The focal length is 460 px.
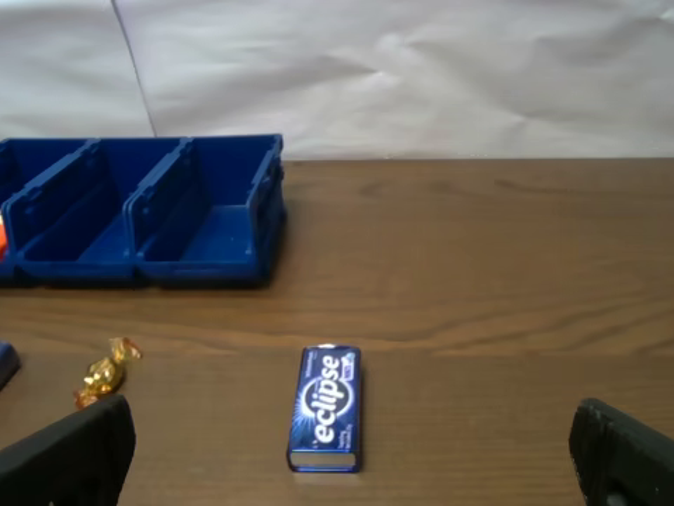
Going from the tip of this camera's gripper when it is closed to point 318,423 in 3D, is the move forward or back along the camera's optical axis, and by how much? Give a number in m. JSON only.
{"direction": "forward", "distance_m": 0.158}

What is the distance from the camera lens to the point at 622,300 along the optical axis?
1.184 feet

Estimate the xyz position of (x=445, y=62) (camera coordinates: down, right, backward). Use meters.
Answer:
(-0.222, 0.127, -0.531)

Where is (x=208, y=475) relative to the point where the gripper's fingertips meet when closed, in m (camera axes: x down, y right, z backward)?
(0.094, -0.077, -0.161)

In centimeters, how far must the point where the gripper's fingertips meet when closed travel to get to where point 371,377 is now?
22.1

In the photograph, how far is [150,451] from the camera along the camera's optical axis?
27.5cm

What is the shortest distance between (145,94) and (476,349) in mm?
500

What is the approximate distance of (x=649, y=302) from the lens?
356 mm

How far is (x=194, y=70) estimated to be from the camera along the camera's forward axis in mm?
559

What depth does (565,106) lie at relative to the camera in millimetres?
550

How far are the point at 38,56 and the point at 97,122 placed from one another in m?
0.09

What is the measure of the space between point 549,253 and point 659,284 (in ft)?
0.30

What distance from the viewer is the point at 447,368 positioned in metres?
0.31

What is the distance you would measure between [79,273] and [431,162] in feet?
1.37

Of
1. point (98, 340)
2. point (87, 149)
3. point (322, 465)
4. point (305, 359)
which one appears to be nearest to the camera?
point (322, 465)

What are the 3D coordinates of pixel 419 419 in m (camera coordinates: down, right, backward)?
(0.103, 0.051, -0.282)

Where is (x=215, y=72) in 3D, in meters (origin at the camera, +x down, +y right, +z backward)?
(-0.216, -0.144, -0.558)

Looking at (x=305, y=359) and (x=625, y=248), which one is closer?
(x=305, y=359)

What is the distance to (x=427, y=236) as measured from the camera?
0.45m

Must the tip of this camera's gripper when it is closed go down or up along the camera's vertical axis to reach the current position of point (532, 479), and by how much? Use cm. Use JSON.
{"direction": "down", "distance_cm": 9.3}

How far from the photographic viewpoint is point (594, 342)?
32.6cm

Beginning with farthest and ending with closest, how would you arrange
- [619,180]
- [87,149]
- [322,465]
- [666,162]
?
1. [666,162]
2. [619,180]
3. [87,149]
4. [322,465]

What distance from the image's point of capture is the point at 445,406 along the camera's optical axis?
28.8cm

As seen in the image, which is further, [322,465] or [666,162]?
[666,162]

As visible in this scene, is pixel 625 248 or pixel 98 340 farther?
pixel 625 248

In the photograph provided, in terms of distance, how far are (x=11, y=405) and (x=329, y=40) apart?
45.5cm

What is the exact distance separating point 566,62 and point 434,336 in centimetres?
38.8
